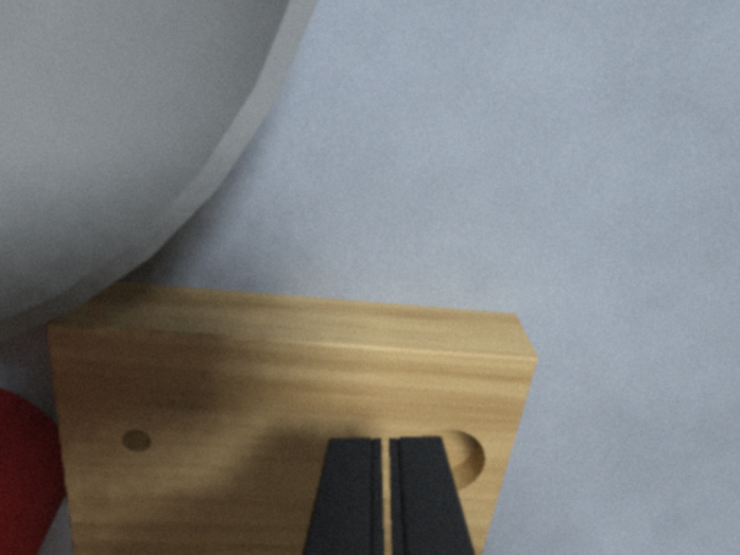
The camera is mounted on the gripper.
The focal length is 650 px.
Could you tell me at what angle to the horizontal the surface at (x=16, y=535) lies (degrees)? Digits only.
90

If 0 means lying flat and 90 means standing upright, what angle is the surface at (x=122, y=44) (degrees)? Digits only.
35

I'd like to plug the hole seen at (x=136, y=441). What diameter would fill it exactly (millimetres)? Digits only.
6

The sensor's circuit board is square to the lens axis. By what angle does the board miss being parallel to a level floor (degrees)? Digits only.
27

